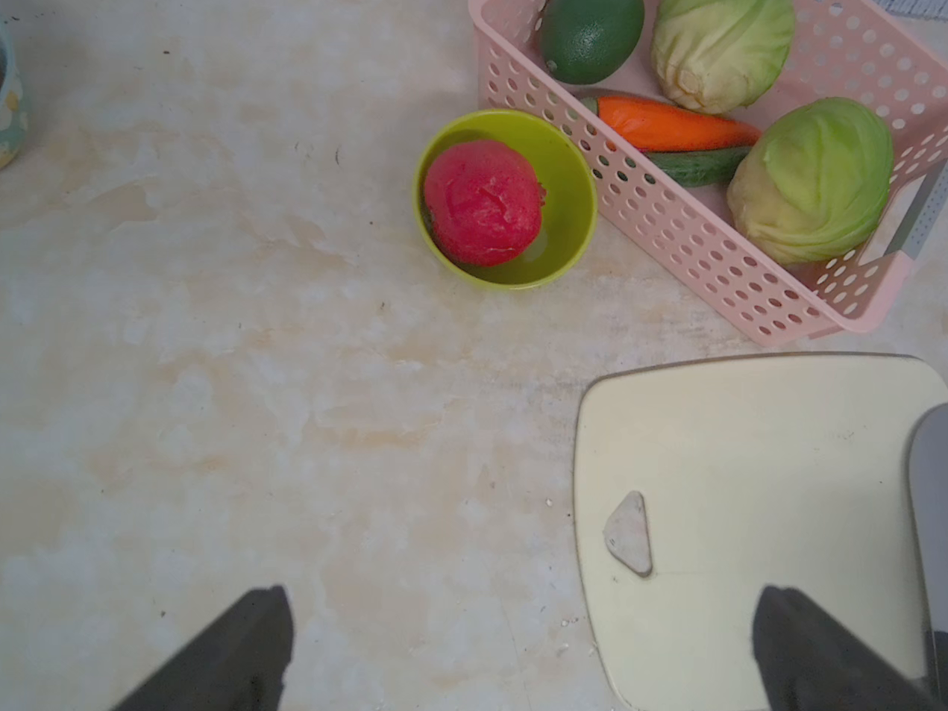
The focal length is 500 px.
In this image, the depth of the red tomato-like ball is roughly 10.8 inches.
The red tomato-like ball measures 2.6 inches across.
The camera depth at the green bowl @ <567, 213> is 12.6 inches.
